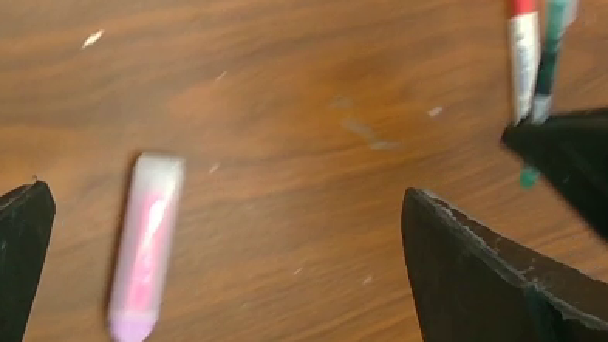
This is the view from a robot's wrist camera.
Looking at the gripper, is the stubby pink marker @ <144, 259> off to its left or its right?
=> Left
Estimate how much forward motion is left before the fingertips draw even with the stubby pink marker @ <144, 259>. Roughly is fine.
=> About 5 centimetres
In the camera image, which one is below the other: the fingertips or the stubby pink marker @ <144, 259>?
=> The stubby pink marker @ <144, 259>
